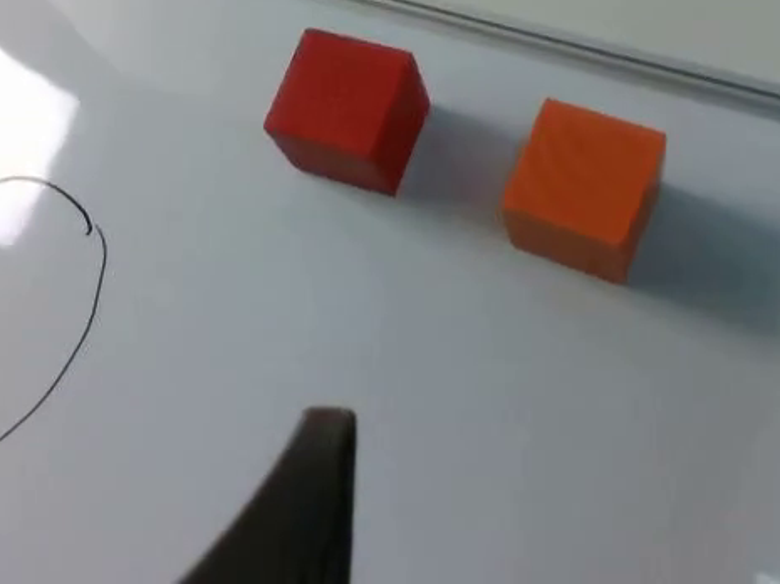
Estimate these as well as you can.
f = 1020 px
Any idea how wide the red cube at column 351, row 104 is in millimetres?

Something like 63 mm.

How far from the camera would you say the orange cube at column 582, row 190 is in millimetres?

The orange cube at column 582, row 190 sits about 380 mm away.

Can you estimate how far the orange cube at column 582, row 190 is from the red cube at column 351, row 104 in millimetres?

My estimate is 101 mm.

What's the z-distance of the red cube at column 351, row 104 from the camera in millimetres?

Estimated at 414 mm.

